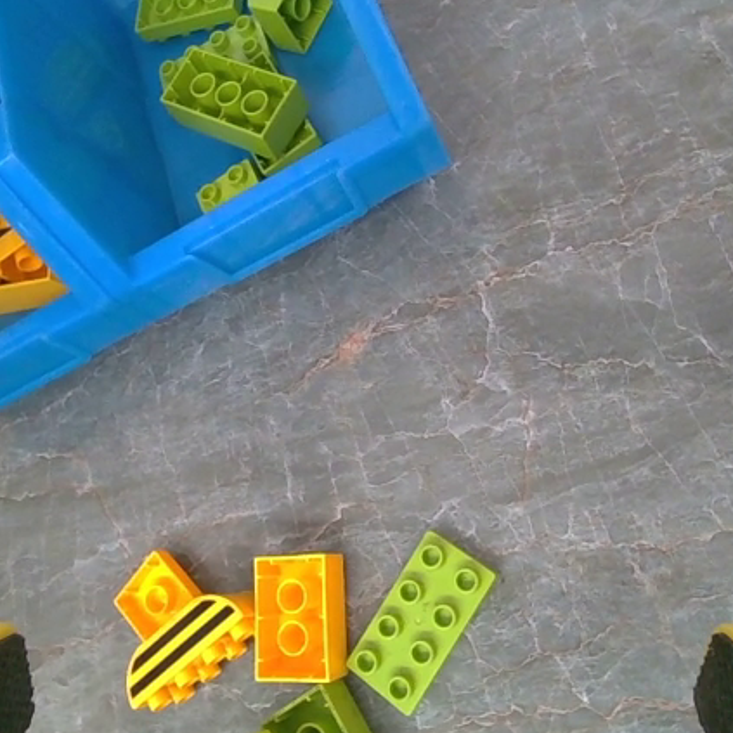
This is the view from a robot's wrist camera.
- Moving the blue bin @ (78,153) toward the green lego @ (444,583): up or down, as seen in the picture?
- down
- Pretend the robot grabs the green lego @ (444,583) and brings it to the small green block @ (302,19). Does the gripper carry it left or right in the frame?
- left
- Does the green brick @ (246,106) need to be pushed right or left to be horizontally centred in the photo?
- right
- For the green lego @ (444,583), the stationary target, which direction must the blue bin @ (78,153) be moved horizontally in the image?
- right
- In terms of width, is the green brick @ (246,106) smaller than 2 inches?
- yep
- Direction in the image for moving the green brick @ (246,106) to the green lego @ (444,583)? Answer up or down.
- down
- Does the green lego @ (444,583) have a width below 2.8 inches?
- yep
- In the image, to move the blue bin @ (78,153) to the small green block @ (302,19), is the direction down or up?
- up
